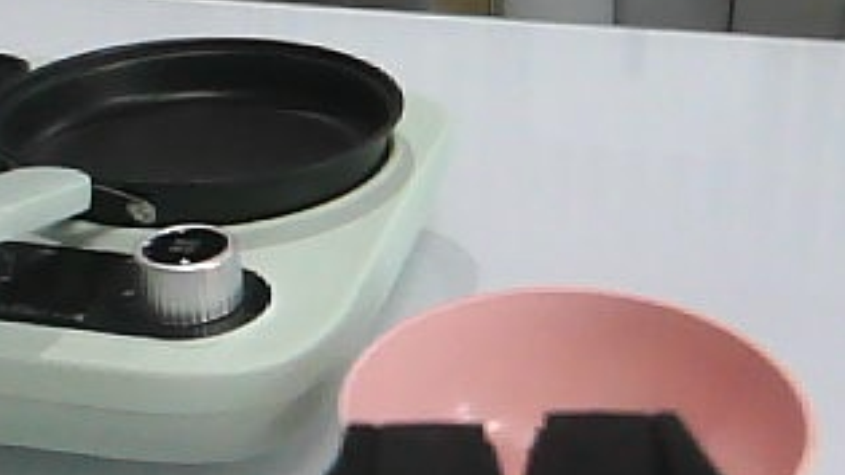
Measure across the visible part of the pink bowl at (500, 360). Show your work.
Actual span ≈ 13.0 cm
Opposite edges: (348, 379), (808, 418)
Span in pixels = sqrt((808 - 348)^2 + (418 - 379)^2) = 462 px
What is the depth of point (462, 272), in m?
0.57
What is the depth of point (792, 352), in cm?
51.5
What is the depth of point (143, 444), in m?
0.40
